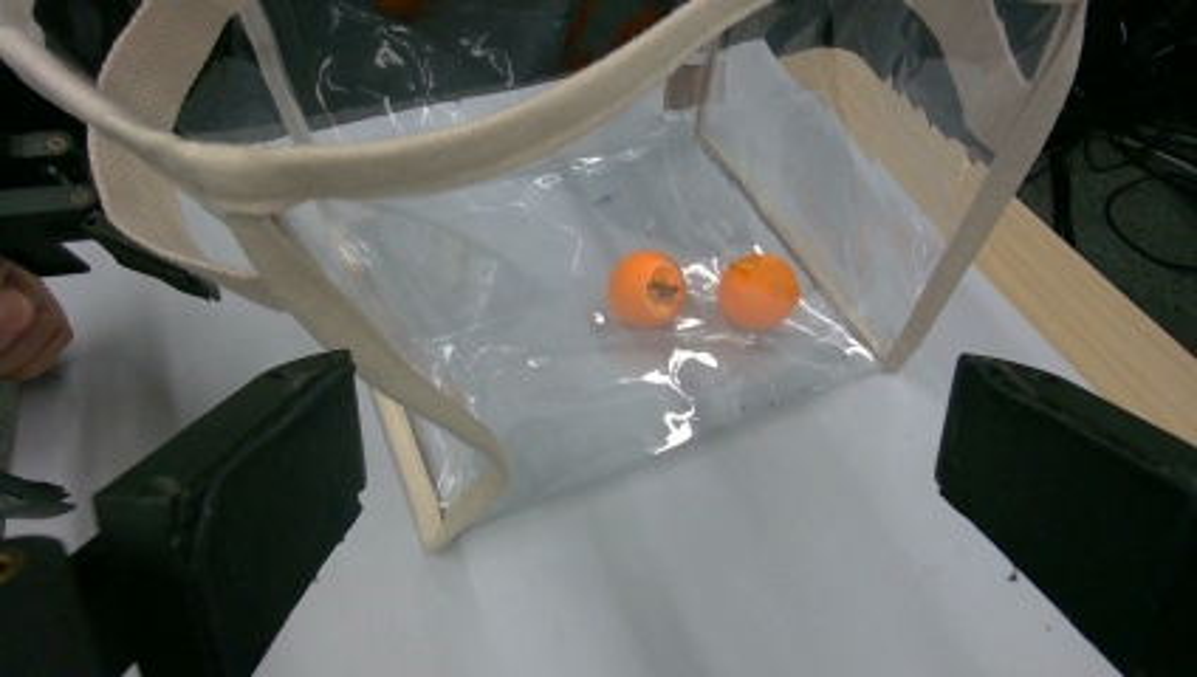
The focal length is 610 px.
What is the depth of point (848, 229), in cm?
37.0
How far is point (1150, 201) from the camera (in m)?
1.329
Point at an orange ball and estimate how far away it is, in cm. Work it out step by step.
Pixel: (758, 286)
Edges: (718, 291), (800, 291)
Apparent size = 800 - 718 = 82 px
Actual size: about 4.0 cm
Distance from the camera = focal length * actual size / apparent size = 610 * 4.0 / 82 = 29.8 cm
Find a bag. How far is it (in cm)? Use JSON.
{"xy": [808, 133], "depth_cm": 42.3}
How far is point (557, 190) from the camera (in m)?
0.378
